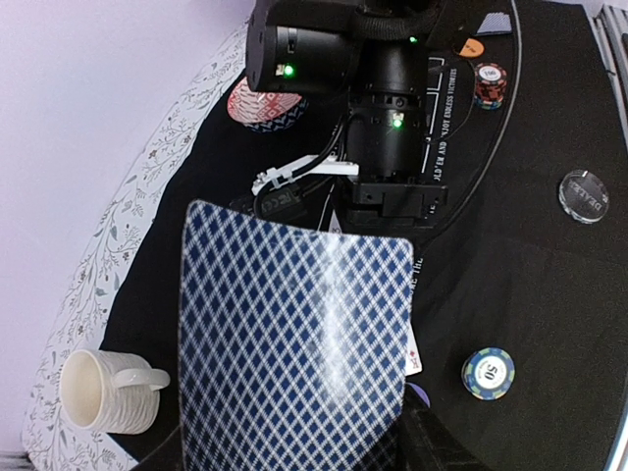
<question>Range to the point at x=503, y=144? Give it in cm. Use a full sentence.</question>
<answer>The range from the camera to the point at x=503, y=144 is 32.9 cm.</answer>
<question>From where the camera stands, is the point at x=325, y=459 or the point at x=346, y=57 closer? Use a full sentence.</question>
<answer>Of the point at x=325, y=459 and the point at x=346, y=57, nearest the camera position is the point at x=325, y=459.</answer>
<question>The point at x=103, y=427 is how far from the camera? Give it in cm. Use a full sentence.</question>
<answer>From the lens, the point at x=103, y=427 is about 25.8 cm away.</answer>
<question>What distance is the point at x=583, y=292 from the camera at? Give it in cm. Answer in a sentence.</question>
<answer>The distance between the camera and the point at x=583, y=292 comes out to 24.0 cm.</answer>
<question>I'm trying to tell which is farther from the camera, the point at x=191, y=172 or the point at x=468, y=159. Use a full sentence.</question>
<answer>Of the point at x=191, y=172 and the point at x=468, y=159, the one with the larger depth is the point at x=191, y=172.</answer>
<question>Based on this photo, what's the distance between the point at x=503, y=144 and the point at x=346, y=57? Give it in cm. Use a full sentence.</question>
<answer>The distance separating the point at x=503, y=144 and the point at x=346, y=57 is roughly 25.0 cm.</answer>
